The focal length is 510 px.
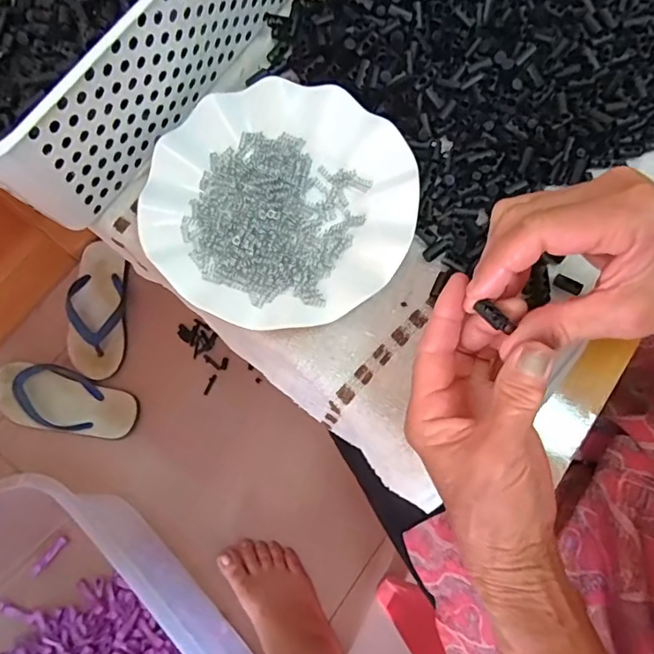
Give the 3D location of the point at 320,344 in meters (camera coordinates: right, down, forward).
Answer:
(-0.004, 0.012, 0.344)

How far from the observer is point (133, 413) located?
2.695ft

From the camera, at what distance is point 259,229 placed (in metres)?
0.35

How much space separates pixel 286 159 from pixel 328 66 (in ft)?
0.26

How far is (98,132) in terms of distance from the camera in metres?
0.32

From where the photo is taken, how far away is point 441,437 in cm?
27.5

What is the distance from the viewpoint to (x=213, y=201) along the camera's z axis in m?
0.36

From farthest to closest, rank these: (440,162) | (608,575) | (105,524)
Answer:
(105,524), (440,162), (608,575)

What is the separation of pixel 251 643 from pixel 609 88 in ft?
2.54

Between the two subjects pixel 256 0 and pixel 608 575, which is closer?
pixel 608 575

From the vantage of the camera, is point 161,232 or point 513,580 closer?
point 513,580

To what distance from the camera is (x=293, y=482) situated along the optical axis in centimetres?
82.6

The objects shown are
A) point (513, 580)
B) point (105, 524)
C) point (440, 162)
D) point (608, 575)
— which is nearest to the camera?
point (513, 580)

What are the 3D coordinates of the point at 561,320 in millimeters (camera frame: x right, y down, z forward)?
(117, -3, 254)

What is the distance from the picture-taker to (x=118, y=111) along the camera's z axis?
0.32 m

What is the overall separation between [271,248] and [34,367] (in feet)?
2.11

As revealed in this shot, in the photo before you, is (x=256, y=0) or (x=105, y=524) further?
(x=105, y=524)

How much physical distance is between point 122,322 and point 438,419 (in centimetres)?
69.1

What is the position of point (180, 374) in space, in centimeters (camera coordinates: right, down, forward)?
(-24.3, 7.8, 84.4)

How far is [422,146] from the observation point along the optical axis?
1.246ft

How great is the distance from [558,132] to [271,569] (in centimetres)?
65.6

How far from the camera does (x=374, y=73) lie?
1.212ft

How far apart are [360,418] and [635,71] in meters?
0.34
